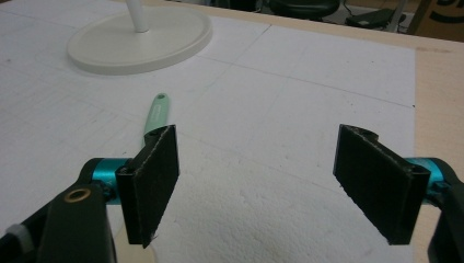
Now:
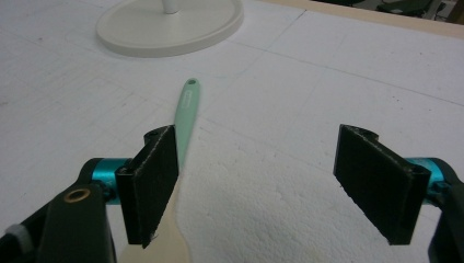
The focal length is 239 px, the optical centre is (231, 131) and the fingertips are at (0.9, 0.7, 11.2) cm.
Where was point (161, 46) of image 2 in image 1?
[131, 64]
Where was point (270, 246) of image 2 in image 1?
[233, 246]
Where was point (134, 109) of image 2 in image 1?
[104, 125]
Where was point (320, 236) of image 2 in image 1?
[279, 233]
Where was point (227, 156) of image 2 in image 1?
[194, 165]
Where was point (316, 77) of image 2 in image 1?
[279, 86]
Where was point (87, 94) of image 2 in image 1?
[56, 113]
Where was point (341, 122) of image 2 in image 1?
[302, 127]
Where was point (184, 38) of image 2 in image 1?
[154, 55]
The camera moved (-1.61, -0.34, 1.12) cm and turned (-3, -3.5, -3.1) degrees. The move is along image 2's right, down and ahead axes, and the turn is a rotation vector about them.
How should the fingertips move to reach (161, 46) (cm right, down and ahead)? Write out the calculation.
Same point in image 1: (131, 64)
Lens distortion: small
Corrected for the turn = (131, 64) rotated by (3, 3.5, 3.1) degrees = (150, 47)
Parallax in x = 150 - 161 = -11 px
Pixels from centre = 150 - 231 = -81 px
Depth = (focal length × move right - pixels from centre × move ahead) / parallax = (239 × (-1.61) - (-81) × 1.12) / (-11) = (-384.79 - (-90.72)) / (-11) = -294.07 / (-11) = 26.7 cm
Right of the camera = (x - centre x) × depth / focal length = (161 - 231) × 26.7 / 239 = -7.8 cm
Down from the camera = (y - centre y) × depth / focal length = (46 - 131) × 26.7 / 239 = -9.5 cm
Offset = (right, down, depth) - fingertips = (-7.8, -9.5, 26.7) - (0.9, 0.7, 11.2) = (-8.7, -10.2, 15.5) cm
Between the fingers? no
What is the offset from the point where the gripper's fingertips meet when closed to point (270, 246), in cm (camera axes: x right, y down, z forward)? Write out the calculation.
Same point in image 1: (233, 246)
Lens distortion: small
Corrected for the turn = (233, 246) rotated by (3, 3.5, 3.1) degrees = (242, 231)
Parallax in x = 242 - 270 = -28 px
Pixels from centre = 242 - 231 = 11 px
Depth = (focal length × move right - pixels from centre × move ahead) / parallax = (239 × (-1.61) - 11 × 1.12) / (-28) = (-384.79 - 12.32) / (-28) = -397.11 / (-28) = 14.2 cm
Right of the camera = (x - centre x) × depth / focal length = (270 - 231) × 14.2 / 239 = 2.3 cm
Down from the camera = (y - centre y) × depth / focal length = (246 - 131) × 14.2 / 239 = 6.8 cm
Offset = (right, down, depth) - fingertips = (2.3, 6.8, 14.2) - (0.9, 0.7, 11.2) = (1.4, 6.1, 3.0) cm
Between the fingers? no
